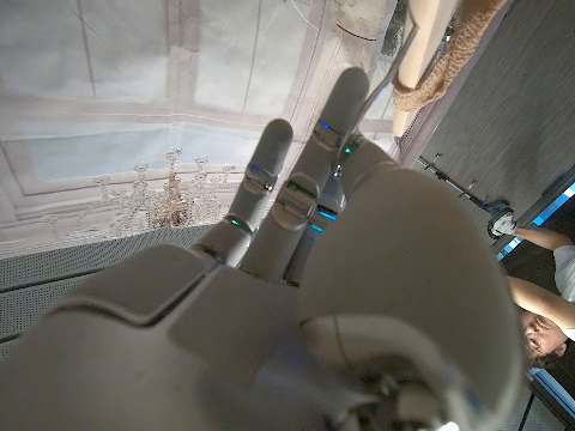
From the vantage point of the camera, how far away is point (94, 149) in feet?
1.340

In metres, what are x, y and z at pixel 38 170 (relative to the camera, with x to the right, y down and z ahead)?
(-0.333, -0.055, 0.395)

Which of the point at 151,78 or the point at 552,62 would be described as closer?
the point at 151,78

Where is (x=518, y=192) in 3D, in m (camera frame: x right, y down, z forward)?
(1.383, -0.129, 1.479)

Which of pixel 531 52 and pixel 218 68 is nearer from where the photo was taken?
pixel 218 68

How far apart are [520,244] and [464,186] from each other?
1.531 ft

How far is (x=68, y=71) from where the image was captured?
0.333m

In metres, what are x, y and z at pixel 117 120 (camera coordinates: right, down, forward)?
(-0.229, -0.120, 0.392)

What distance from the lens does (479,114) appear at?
1.587 m

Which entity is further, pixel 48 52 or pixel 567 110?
pixel 567 110

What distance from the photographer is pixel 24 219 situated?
437 millimetres

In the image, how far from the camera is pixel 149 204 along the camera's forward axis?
1.752ft

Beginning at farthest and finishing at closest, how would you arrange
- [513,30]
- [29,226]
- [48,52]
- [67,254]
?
[513,30] → [67,254] → [29,226] → [48,52]

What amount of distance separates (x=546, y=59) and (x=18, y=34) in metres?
2.012

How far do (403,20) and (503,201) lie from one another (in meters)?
1.550

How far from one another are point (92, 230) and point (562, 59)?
205.2 cm

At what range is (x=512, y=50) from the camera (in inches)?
56.07

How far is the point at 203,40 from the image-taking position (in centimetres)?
36.2

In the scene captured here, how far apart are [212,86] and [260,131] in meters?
0.117

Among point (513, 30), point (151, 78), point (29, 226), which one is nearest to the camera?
point (151, 78)

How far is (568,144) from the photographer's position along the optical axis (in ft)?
4.201

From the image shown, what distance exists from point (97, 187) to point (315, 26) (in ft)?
1.359

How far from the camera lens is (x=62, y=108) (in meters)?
0.355
